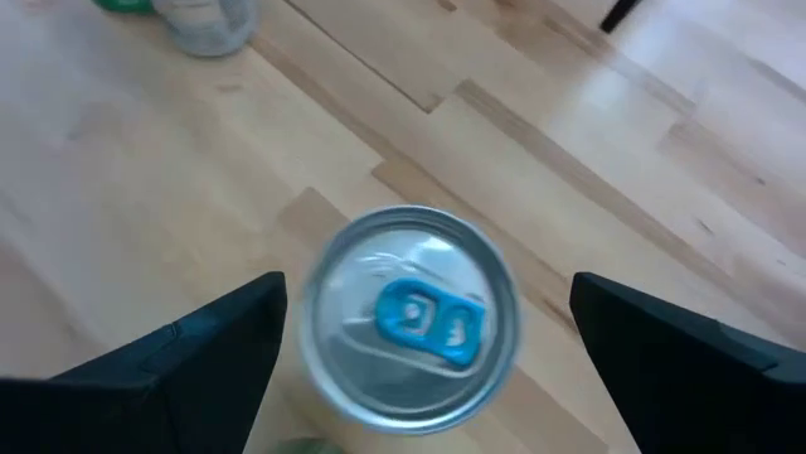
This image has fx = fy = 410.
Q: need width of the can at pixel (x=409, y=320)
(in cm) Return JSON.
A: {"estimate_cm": 5.3}
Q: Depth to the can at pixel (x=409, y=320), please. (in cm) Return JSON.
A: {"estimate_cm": 9.5}
